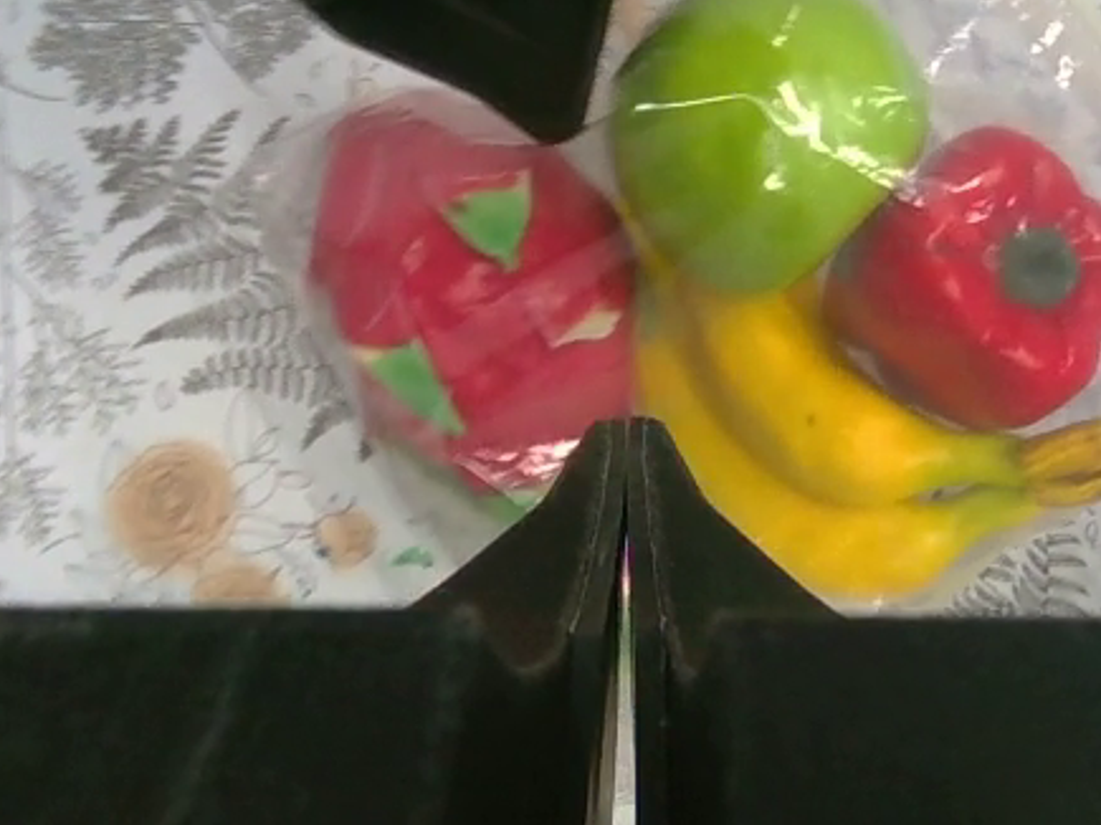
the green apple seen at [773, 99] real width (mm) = 76
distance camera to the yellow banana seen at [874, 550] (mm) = 285
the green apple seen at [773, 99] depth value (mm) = 219
